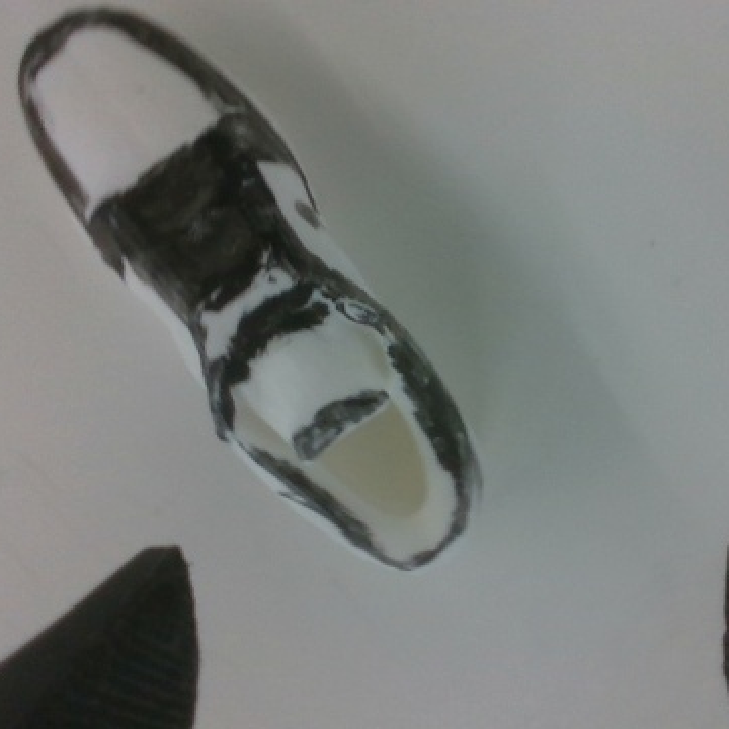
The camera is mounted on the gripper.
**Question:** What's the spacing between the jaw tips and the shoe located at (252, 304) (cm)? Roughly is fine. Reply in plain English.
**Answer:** The Euclidean distance from the gripper fingertips to the shoe located at (252, 304) is 11 cm.

